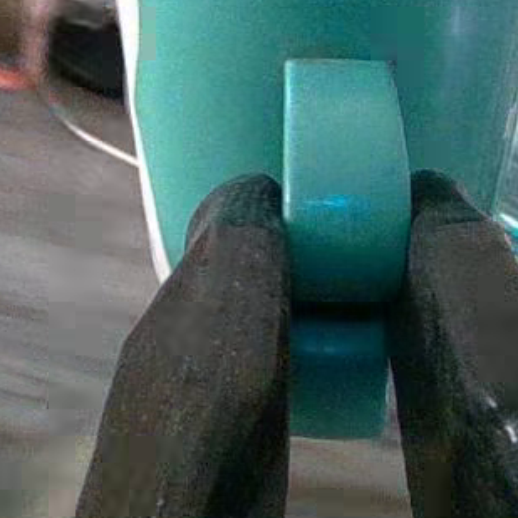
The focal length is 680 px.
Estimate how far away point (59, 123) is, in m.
0.506
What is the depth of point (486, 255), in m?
0.071
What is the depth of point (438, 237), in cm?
7.5
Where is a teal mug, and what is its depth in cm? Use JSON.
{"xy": [327, 42], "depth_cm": 9.6}
